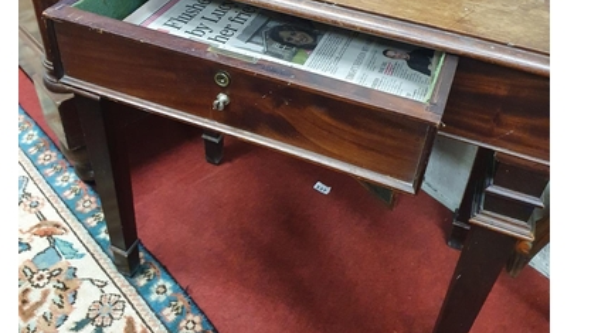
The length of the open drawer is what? 51.6 centimeters
